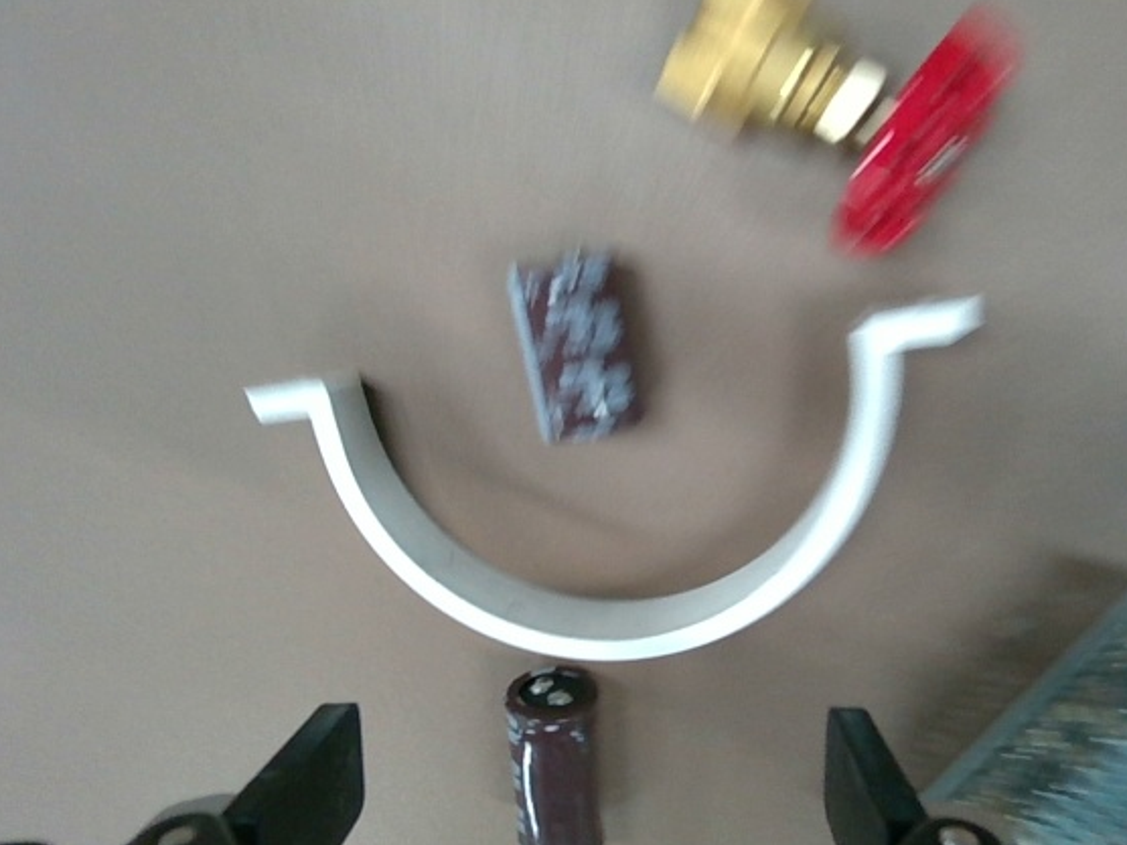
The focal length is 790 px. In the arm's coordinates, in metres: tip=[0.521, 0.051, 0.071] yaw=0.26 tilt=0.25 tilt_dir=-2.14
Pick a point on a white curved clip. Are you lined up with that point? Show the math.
White curved clip: pixel (596, 629)
Spot straight below the gripper: (659, 583)
Offset right in the picture ~ -0.016 m
Offset up in the picture ~ -0.009 m
Picture right, in the arm's axes = (cos(yaw), sin(yaw)) = (cos(0.26), sin(0.26)) = (0.966, 0.257)
Picture up, in the arm's axes = (-sin(yaw), cos(yaw)) = (-0.257, 0.966)
Move = offset right * picture right + offset up * picture up = -0.016 * (0.966, 0.257) + (-0.009) * (-0.257, 0.966) = (-0.013, -0.013) m
New position = tip + move = (0.521, 0.051) + (-0.013, -0.013) = (0.508, 0.038) m
Length of the move = sqrt((-0.013)**2 + (-0.013)**2) = 0.018 m
Lined up (within 0.02 m)? 0.018 < 0.02, so yes
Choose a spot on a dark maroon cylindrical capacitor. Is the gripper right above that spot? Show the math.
Dark maroon cylindrical capacitor: pixel (552, 769)
Spot straight below the gripper: (659, 583)
Offset right in the picture ~ -0.030 m
Offset up in the picture ~ -0.056 m
Picture right, in the arm's axes = (cos(yaw), sin(yaw)) = (cos(0.26), sin(0.26)) = (0.966, 0.257)
Picture up, in the arm's axes = (-sin(yaw), cos(yaw)) = (-0.257, 0.966)
Move = offset right * picture right + offset up * picture up = -0.030 * (0.966, 0.257) + (-0.056) * (-0.257, 0.966) = (-0.015, -0.062) m
New position = tip + move = (0.521, 0.051) + (-0.015, -0.062) = (0.506, -0.011) m
Length of the move = sqrt((-0.015)**2 + (-0.062)**2) = 0.064 m
Lined up (within 0.02 m)? 0.064 >= 0.02, so no
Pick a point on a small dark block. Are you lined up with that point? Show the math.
Small dark block: pixel (578, 343)
Spot straight below the gripper: (659, 583)
Offset right in the picture ~ -0.016 m
Offset up in the picture ~ 0.078 m
Picture right, in the arm's axes = (cos(yaw), sin(yaw)) = (cos(0.26), sin(0.26)) = (0.966, 0.257)
Picture up, in the arm's axes = (-sin(yaw), cos(yaw)) = (-0.257, 0.966)
Move = offset right * picture right + offset up * picture up = -0.016 * (0.966, 0.257) + 0.078 * (-0.257, 0.966) = (-0.036, 0.071) m
New position = tip + move = (0.521, 0.051) + (-0.036, 0.071) = (0.485, 0.122) m
Length of the move = sqrt((-0.036)**2 + 0.071**2) = 0.080 m
Lined up (within 0.02 m)? 0.080 >= 0.02, so no
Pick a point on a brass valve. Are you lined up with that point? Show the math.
Brass valve: pixel (842, 88)
Spot straight below the gripper: (659, 583)
Offset right in the picture ~ 0.048 m
Offset up in the picture ~ 0.135 m
Picture right, in the arm's axes = (cos(yaw), sin(yaw)) = (cos(0.26), sin(0.26)) = (0.966, 0.257)
Picture up, in the arm's axes = (-sin(yaw), cos(yaw)) = (-0.257, 0.966)
Move = offset right * picture right + offset up * picture up = 0.048 * (0.966, 0.257) + 0.135 * (-0.257, 0.966) = (0.012, 0.143) m
New position = tip + move = (0.521, 0.051) + (0.012, 0.143) = (0.533, 0.194) m
Length of the move = sqrt(0.012**2 + 0.143**2) = 0.144 m
Lined up (within 0.02 m)? 0.144 >= 0.02, so no
